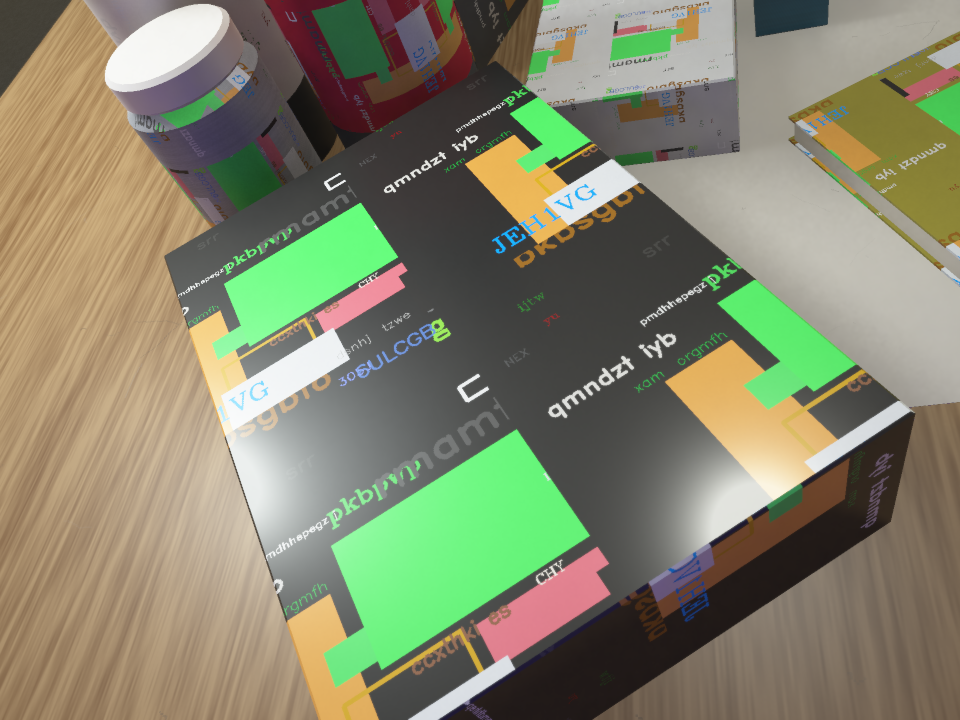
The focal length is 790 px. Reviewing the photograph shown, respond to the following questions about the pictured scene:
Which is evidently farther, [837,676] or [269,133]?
[269,133]

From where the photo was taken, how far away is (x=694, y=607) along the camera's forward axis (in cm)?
20.3

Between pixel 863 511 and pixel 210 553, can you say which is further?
pixel 210 553

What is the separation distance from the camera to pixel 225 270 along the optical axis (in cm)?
29.8

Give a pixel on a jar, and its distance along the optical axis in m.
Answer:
[209, 110], 0.317 m

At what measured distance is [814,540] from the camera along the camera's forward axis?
0.21m

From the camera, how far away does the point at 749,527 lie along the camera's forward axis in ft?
0.61

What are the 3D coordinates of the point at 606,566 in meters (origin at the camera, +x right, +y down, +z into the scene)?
(0.030, 0.049, 0.186)

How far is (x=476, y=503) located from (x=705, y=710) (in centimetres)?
8.7

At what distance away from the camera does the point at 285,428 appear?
0.24m

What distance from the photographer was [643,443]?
0.664 ft

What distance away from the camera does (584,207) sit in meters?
0.26

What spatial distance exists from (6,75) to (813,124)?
284.4 centimetres

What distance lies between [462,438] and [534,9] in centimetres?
33.0

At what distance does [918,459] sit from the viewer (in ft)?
0.79

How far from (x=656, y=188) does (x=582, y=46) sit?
0.07 metres

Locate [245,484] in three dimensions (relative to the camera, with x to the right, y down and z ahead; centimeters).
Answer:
(-6.9, 3.7, 23.4)

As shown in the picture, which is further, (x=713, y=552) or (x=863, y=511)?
(x=863, y=511)
